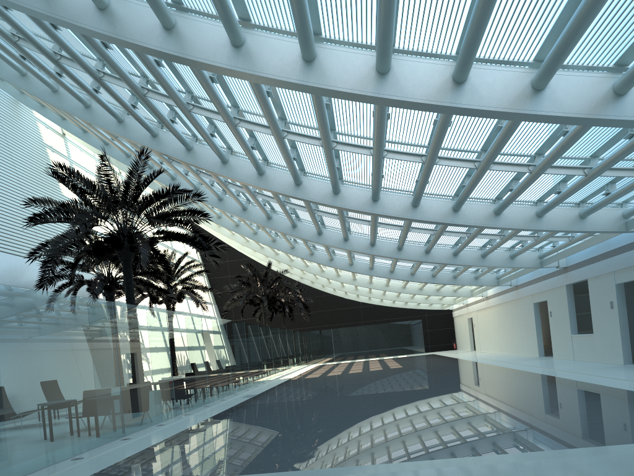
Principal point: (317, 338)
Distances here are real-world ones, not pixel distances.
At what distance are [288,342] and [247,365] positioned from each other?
11904 millimetres

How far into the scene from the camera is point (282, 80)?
689 centimetres

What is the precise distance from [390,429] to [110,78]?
8.53 m

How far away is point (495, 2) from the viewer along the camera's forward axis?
16.8 feet

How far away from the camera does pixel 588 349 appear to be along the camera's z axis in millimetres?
17334

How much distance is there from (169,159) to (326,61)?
36.1 ft

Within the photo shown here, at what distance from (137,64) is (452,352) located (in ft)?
104

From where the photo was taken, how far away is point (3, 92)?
22107 millimetres

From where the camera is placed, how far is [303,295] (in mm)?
44193

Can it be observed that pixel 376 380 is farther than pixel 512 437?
Yes

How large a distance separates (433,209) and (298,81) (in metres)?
6.62

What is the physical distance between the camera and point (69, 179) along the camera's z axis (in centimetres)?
1257

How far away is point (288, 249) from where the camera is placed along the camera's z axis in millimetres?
25388

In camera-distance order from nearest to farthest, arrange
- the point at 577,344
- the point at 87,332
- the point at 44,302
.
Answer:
1. the point at 44,302
2. the point at 87,332
3. the point at 577,344

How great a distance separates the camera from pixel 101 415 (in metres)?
9.67

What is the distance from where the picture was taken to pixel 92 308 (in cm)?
975

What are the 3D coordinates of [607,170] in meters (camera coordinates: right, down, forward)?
(5.18, -3.00, 9.62)

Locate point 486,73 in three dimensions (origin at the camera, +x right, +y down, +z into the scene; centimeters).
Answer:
(209, -327, 666)

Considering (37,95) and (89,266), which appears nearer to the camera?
(37,95)

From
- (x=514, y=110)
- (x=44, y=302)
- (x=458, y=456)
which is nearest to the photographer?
(x=458, y=456)

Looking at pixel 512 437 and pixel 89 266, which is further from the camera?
pixel 89 266

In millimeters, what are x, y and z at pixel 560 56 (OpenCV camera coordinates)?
(2624, -3040, 5828)

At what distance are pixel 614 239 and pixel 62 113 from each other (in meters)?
17.9
